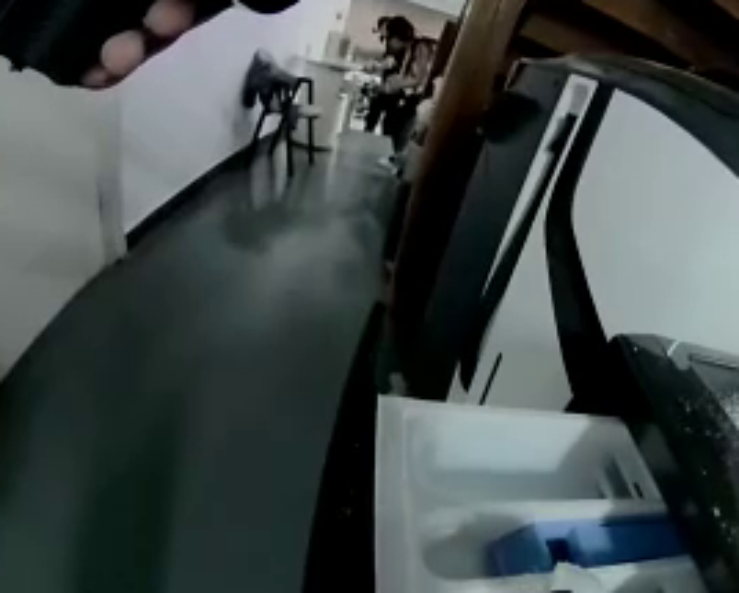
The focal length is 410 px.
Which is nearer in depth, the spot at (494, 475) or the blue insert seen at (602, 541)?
the blue insert seen at (602, 541)
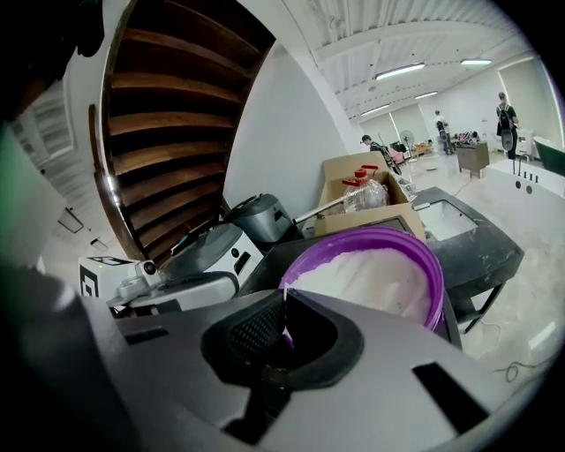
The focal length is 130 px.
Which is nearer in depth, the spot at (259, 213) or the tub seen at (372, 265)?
the tub seen at (372, 265)
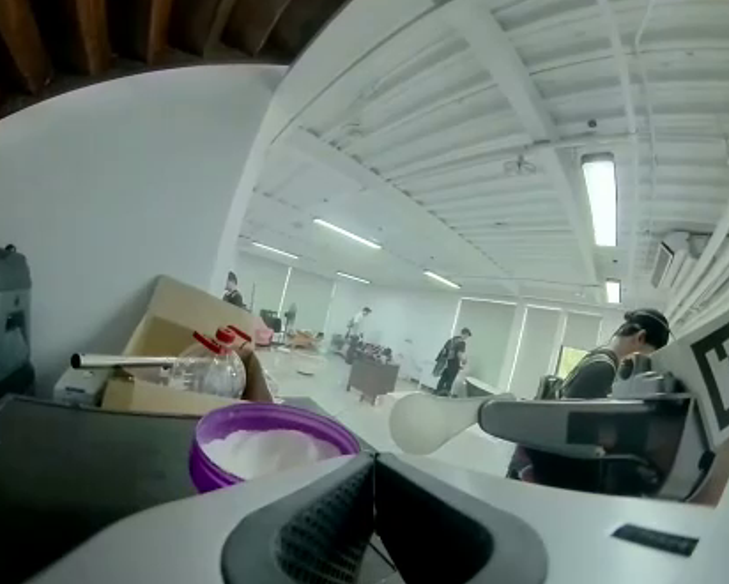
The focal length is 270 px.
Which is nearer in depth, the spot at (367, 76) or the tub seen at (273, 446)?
the tub seen at (273, 446)
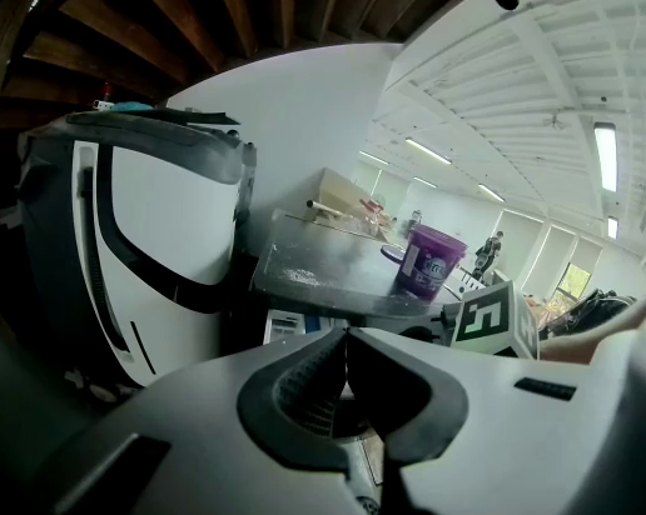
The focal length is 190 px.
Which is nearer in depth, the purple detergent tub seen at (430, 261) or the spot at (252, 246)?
the purple detergent tub seen at (430, 261)
